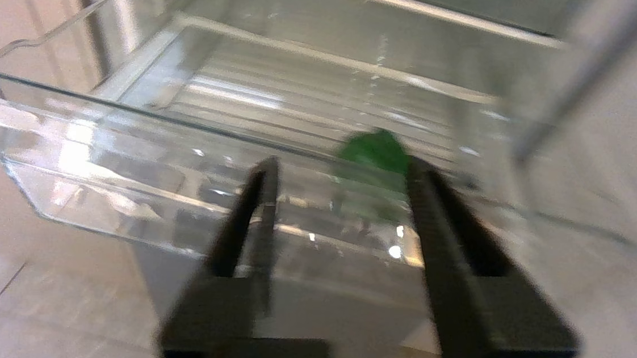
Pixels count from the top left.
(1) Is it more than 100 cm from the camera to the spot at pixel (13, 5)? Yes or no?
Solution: no
